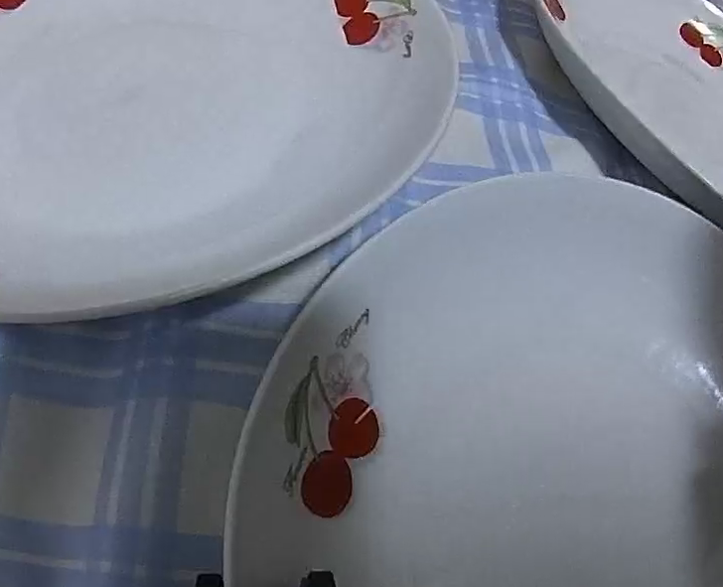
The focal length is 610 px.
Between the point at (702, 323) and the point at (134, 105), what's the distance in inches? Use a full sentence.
The estimated distance from the point at (134, 105) to the point at (702, 323) is 7.2 inches.

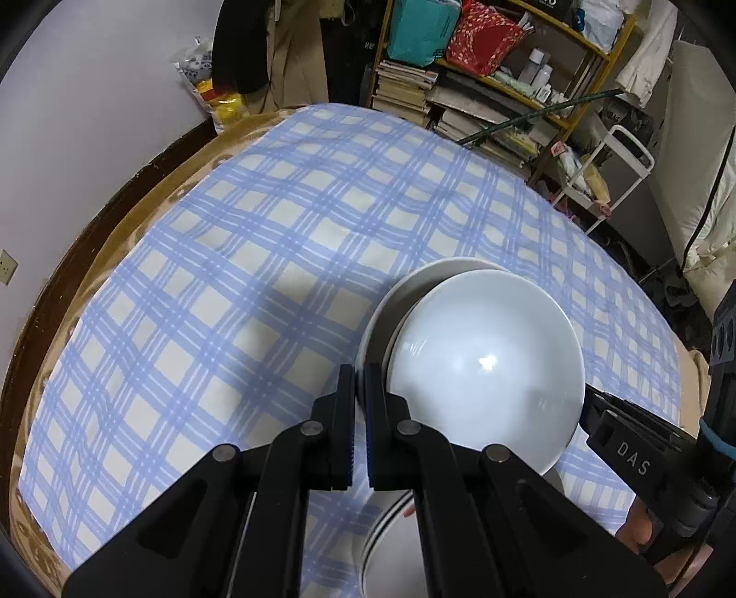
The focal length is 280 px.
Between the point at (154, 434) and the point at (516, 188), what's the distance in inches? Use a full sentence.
The estimated distance from the point at (516, 188) to the point at (154, 434) is 20.5 inches.

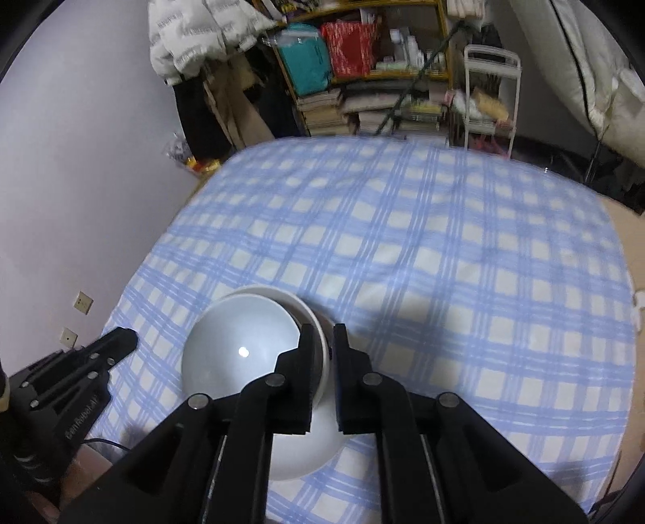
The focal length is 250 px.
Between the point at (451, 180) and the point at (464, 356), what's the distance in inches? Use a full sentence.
The estimated distance from the point at (464, 356) to the point at (451, 180) is 10.2 inches.

